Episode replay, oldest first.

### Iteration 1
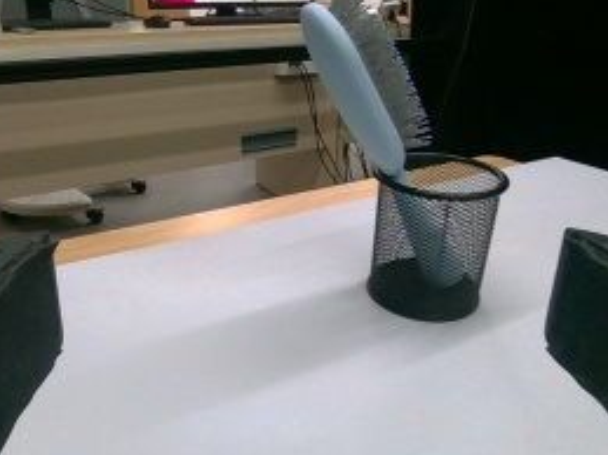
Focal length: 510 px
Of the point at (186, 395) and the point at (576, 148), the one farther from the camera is the point at (576, 148).
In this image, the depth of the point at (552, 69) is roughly one hundred fifty-three centimetres.

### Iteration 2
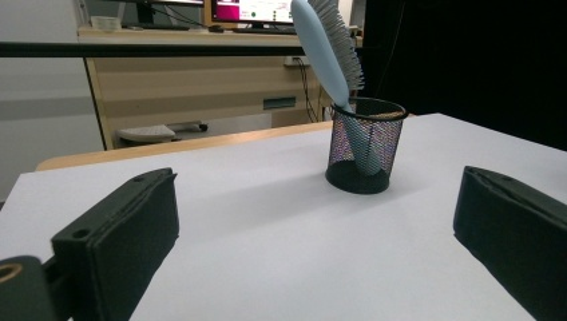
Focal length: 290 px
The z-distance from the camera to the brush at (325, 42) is twenty-seven centimetres.
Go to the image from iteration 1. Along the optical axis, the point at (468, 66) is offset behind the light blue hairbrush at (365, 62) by one hundred twenty-four centimetres.
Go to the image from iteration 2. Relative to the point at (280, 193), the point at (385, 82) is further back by one hundred nineteen centimetres.
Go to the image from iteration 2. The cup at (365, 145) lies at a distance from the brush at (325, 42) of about twelve centimetres.
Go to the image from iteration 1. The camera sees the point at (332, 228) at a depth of fifty-one centimetres.
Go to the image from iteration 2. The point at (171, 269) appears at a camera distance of twenty-three centimetres.
